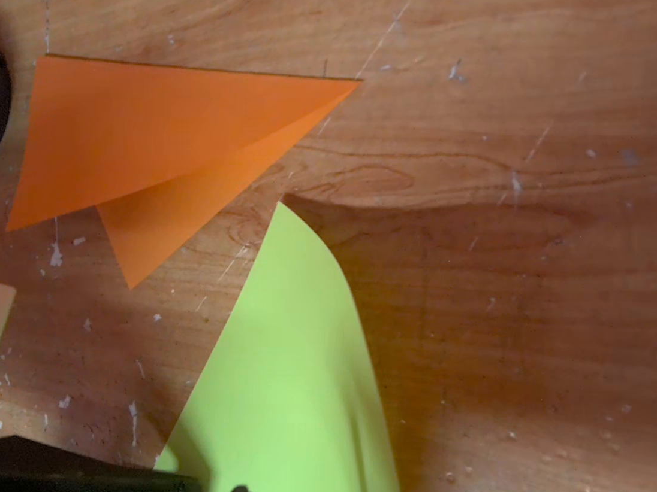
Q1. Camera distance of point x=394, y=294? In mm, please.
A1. Approx. 150 millimetres

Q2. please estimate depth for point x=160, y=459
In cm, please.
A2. Approx. 18.6 centimetres

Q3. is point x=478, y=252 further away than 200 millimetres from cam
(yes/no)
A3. No

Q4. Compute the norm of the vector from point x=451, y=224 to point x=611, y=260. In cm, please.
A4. Approx. 4.8 centimetres

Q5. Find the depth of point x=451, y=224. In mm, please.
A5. Approx. 145 millimetres

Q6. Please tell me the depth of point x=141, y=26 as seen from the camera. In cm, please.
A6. Approx. 21.2 centimetres

